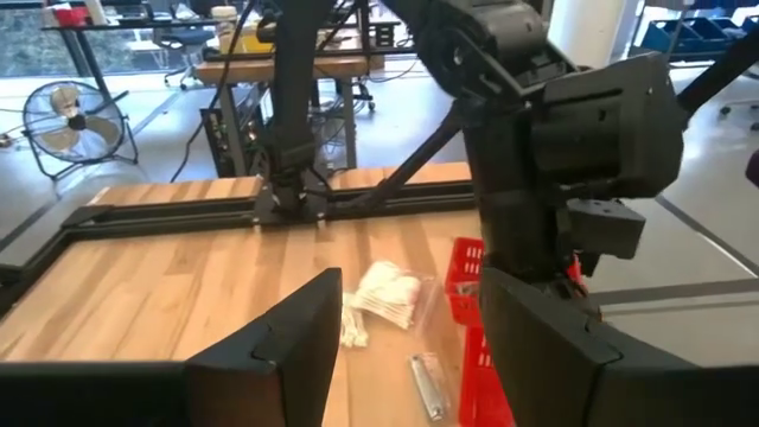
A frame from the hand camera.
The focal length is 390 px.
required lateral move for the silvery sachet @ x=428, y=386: right
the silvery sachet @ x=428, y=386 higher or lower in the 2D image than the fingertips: lower
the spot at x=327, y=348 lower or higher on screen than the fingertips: lower
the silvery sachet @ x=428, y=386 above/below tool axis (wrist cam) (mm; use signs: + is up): -243
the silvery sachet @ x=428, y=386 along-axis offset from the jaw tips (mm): 215
